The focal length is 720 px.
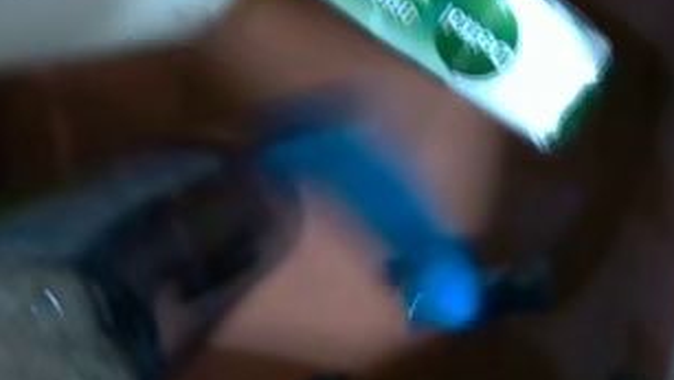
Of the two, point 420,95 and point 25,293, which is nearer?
point 25,293

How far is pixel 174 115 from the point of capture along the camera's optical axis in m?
0.220

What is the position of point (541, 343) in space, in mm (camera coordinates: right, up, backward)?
(61, -46, -209)

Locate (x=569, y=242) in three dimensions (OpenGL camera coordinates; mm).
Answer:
(67, -15, -199)

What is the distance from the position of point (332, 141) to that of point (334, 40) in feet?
0.095

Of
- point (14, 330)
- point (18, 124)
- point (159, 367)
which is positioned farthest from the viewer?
point (18, 124)

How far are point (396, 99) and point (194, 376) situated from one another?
0.100 meters

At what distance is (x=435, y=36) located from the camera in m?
0.146

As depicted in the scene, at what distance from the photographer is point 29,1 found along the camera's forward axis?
0.411 ft

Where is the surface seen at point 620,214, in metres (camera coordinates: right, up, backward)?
(0.080, -0.007, -0.193)

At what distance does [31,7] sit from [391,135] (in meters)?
0.103

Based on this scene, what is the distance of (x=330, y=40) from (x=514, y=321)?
3.87 inches

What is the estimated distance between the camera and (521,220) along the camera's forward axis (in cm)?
20.1

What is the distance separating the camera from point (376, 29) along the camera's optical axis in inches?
5.99

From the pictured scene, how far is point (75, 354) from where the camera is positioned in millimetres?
141

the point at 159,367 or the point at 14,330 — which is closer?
the point at 14,330

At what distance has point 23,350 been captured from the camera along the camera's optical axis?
133mm

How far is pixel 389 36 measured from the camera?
0.496ft

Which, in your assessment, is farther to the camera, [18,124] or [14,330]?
[18,124]

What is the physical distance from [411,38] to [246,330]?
121mm

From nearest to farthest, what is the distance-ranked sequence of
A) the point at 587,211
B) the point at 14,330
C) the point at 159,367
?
the point at 14,330
the point at 159,367
the point at 587,211

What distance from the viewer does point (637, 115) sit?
7.28 inches
